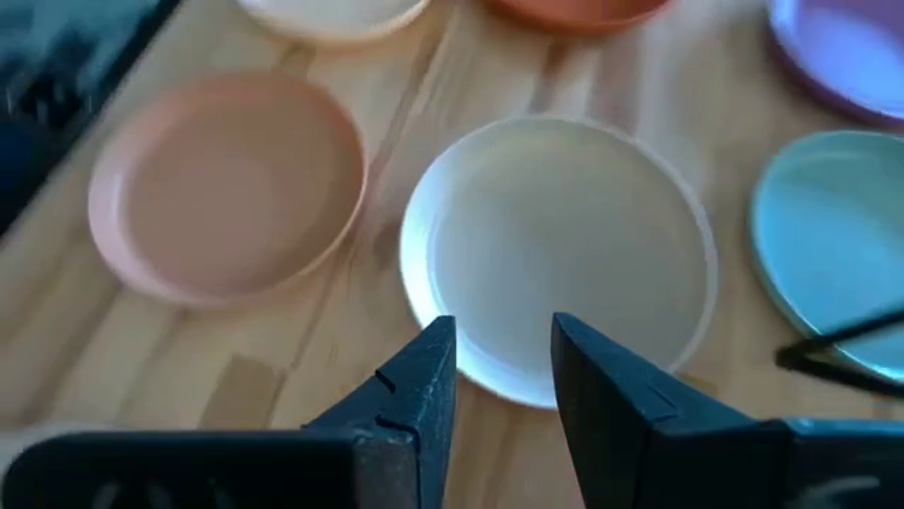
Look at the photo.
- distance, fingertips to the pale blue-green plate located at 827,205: 35.6 cm
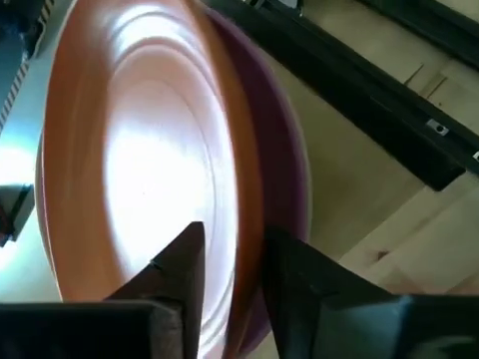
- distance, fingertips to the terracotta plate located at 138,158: 9.6 cm
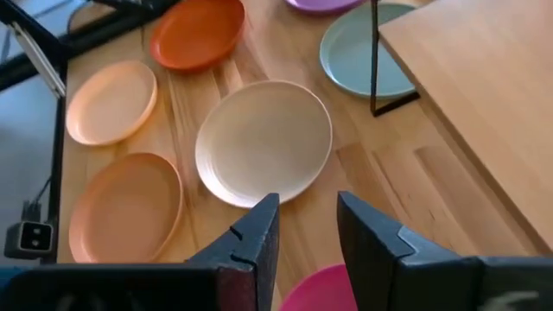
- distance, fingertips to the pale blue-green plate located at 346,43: 42.2 cm
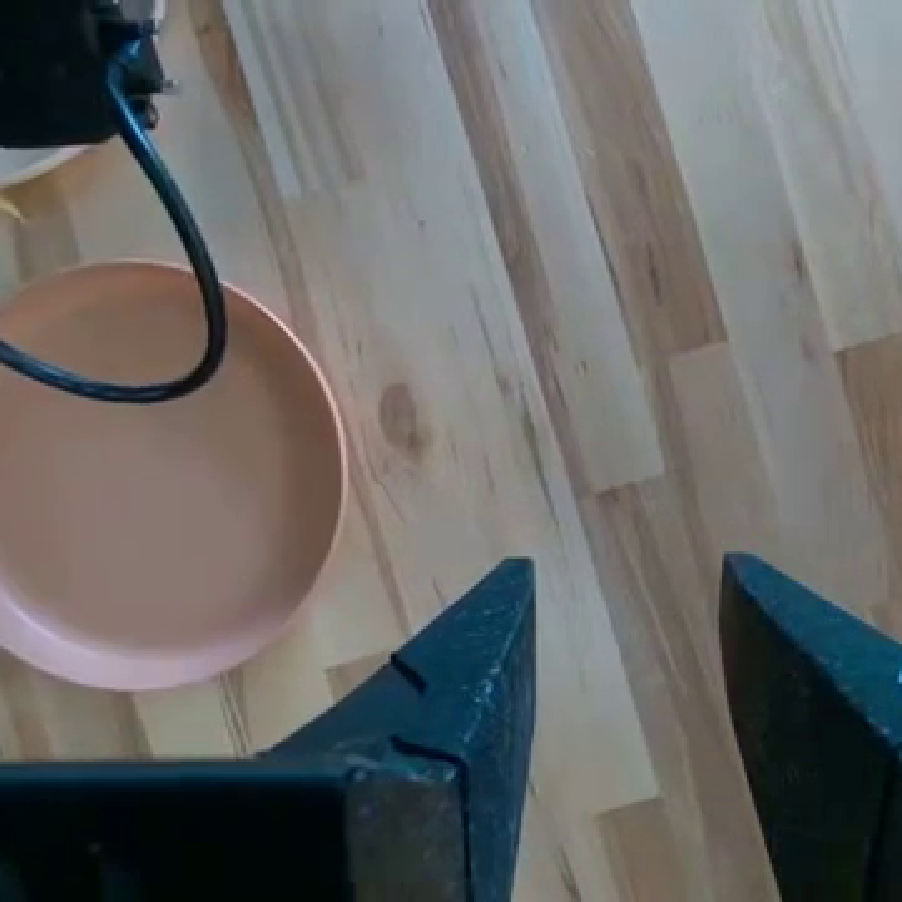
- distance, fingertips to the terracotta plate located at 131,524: 32.9 cm
